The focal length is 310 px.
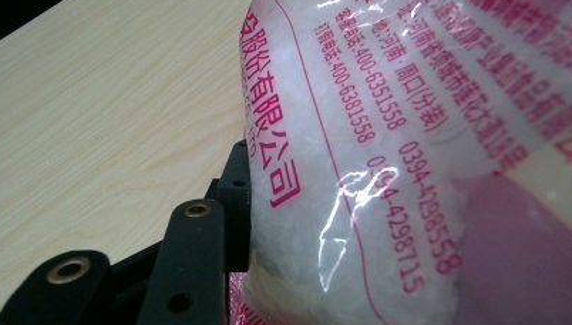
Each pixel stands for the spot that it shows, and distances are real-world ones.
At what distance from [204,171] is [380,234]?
0.132 meters

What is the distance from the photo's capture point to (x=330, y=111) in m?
0.081

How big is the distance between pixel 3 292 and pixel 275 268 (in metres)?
0.193

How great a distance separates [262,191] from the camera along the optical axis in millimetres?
82

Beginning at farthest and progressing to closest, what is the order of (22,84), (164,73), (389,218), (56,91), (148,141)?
(22,84)
(56,91)
(164,73)
(148,141)
(389,218)

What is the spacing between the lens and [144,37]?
277 mm

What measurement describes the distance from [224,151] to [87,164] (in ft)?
0.340

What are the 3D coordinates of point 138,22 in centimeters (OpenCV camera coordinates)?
(-14.1, -13.4, 29.6)

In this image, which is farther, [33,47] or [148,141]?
[33,47]

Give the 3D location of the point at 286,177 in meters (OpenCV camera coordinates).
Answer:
(0.000, 0.004, 0.079)

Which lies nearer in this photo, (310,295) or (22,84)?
(310,295)

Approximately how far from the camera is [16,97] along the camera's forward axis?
288 millimetres

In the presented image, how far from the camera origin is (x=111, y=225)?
0.584 feet

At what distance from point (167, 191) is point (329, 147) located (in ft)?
0.430

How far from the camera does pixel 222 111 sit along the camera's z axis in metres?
0.200

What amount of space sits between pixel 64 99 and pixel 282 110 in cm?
26.1

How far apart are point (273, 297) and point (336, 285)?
0.019 meters

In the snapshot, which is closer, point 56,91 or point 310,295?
point 310,295

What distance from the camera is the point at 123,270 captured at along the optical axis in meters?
0.066

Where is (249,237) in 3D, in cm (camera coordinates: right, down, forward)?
(-1.0, 2.0, 8.2)

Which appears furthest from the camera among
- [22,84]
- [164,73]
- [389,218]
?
[22,84]

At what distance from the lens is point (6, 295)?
0.568 feet

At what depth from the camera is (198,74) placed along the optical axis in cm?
22.7
